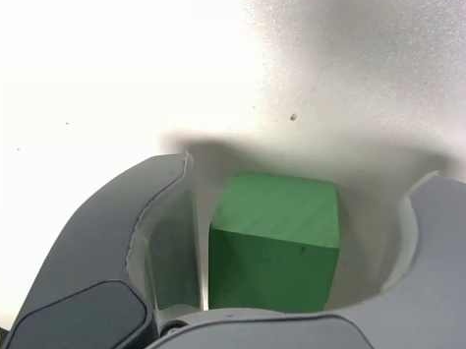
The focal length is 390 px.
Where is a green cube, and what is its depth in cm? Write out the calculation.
Pixel: (276, 241)
Endpoints: (210, 239), (338, 245)
Size in the image = sqrt((338 - 210)^2 + (245 - 239)^2) = 128 px
True size: about 3.9 cm
Distance from the camera = focal length * true size / size in the image = 390 * 3.9 / 128 = 11.9 cm
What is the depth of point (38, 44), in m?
0.148
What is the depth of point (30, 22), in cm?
14.4
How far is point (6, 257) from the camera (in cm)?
22.8
